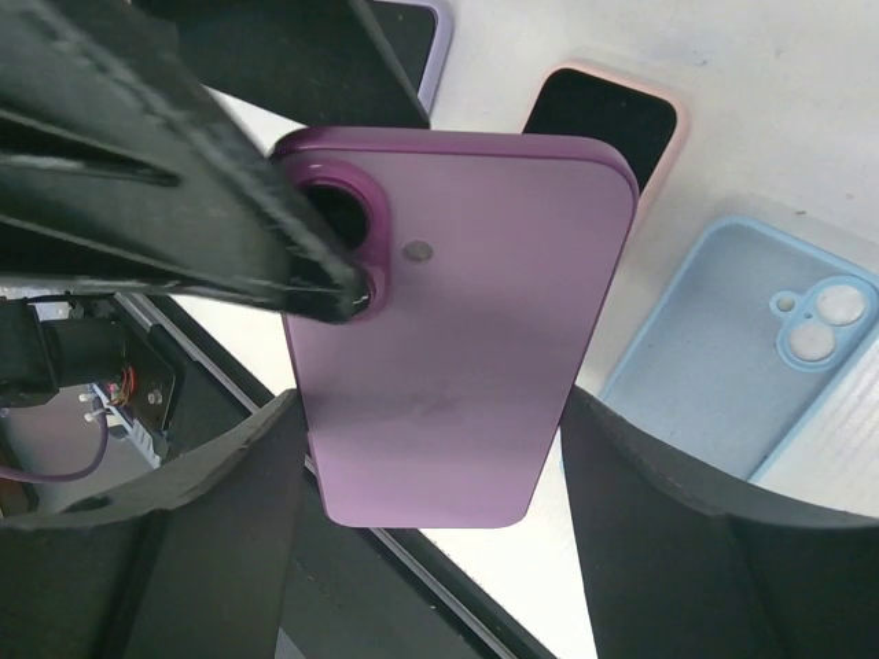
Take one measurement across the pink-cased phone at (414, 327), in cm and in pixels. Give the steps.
Real size ≈ 6.9 cm
Edge pixels: (285, 326), (592, 329)
Size in pixels = √((592 - 285)² + (329 - 326)²) = 307 px
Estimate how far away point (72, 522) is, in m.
0.06
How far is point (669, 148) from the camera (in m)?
0.23
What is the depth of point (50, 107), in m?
0.07
